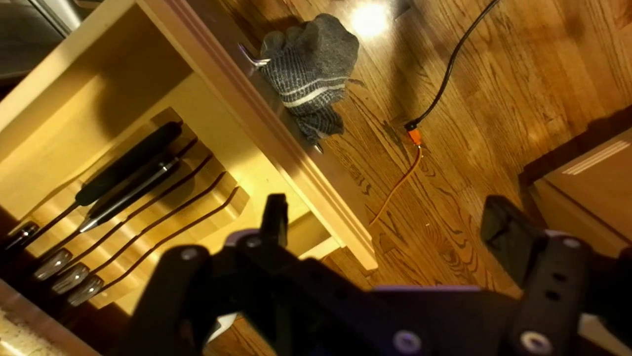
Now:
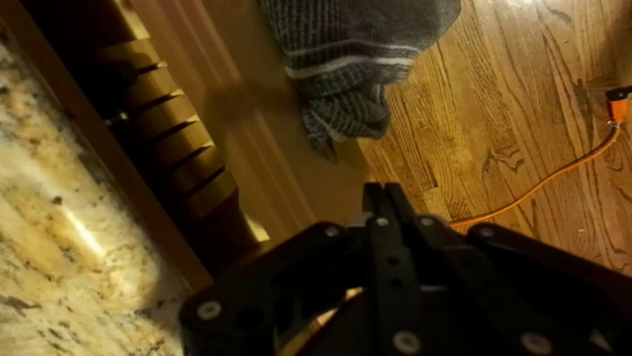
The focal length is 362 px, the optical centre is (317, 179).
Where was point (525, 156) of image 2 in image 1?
[370, 182]
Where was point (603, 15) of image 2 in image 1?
[382, 77]
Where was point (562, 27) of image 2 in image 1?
[360, 89]
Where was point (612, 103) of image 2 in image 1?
[409, 132]
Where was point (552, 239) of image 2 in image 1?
[412, 236]
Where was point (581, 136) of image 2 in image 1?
[401, 158]
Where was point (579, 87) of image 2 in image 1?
[386, 125]
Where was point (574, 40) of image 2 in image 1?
[371, 96]
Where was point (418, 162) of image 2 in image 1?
hidden
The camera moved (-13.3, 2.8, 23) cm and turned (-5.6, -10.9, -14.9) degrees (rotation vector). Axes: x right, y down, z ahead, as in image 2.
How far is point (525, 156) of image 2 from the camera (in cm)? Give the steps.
Match in image 1: (370, 182)
Lens distortion: small
With the camera's turn undone = (370, 182) rotated by (5.6, 10.9, 14.9) degrees = (445, 170)
Parallax in x = 445 - 525 = -80 px
Pixels from centre = 445 - 317 = 128 px
Depth = (focal length * move right - pixels from centre * move ahead) / parallax = (362 * (-13.3) - 128 * 23) / (-80) = (-4814.6 - 2944) / (-80) = -7758.6 / (-80) = 97.0 cm
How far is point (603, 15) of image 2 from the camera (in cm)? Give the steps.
Match in image 1: (382, 77)
Lens distortion: small
With the camera's turn undone = (382, 77) rotated by (5.6, 10.9, 14.9) degrees = (491, 62)
Parallax in x = 491 - 603 = -112 px
Pixels from centre = 491 - 317 = 174 px
Depth = (focal length * move right - pixels from centre * move ahead) / parallax = (362 * (-13.3) - 174 * 23) / (-112) = (-4814.6 - 4002) / (-112) = -8816.6 / (-112) = 78.7 cm
